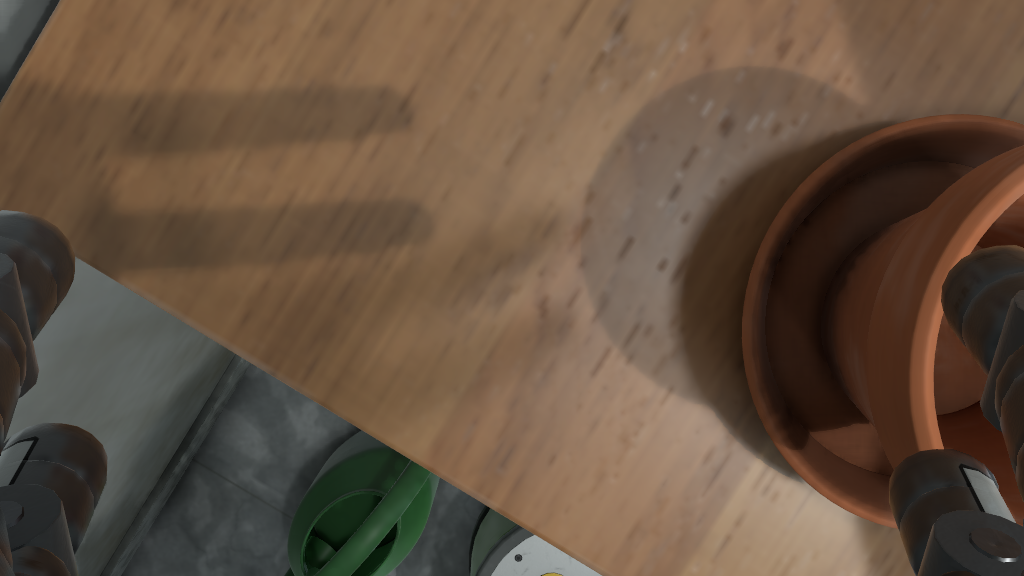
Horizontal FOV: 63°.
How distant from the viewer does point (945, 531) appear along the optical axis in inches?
4.76

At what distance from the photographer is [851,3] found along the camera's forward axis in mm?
317

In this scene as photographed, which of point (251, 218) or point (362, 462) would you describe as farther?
point (362, 462)

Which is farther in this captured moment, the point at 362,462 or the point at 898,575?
the point at 362,462

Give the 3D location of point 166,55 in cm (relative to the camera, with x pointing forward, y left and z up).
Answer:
(31.2, 12.9, 8.7)

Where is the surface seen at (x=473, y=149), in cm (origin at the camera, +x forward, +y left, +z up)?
(31.7, 1.5, 5.2)

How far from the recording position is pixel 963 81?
1.048 feet

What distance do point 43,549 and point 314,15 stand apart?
242 mm

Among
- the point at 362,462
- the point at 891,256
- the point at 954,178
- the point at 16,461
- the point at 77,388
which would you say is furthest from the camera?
the point at 362,462

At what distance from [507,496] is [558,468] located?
0.074ft

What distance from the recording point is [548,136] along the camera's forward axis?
0.32 meters

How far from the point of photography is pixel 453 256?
0.32m

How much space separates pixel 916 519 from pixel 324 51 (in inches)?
10.16

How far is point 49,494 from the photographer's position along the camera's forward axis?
0.397 ft

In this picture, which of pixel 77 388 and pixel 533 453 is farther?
pixel 77 388

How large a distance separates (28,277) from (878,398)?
0.20 meters

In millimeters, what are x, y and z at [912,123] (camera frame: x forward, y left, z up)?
(291, -139, 57)

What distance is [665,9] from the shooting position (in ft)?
1.03

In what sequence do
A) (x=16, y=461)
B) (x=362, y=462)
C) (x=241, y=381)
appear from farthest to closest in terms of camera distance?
(x=241, y=381)
(x=362, y=462)
(x=16, y=461)

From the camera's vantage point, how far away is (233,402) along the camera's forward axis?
3.755 feet

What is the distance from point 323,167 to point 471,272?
6.8 cm

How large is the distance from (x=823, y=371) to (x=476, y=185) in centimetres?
14.9

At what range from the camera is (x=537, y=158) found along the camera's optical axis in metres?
0.32
